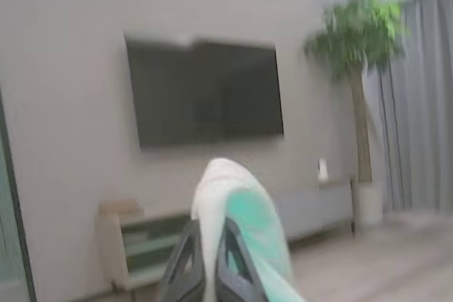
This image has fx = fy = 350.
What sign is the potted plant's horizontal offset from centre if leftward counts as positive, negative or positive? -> negative
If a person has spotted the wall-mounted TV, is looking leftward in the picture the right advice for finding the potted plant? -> no
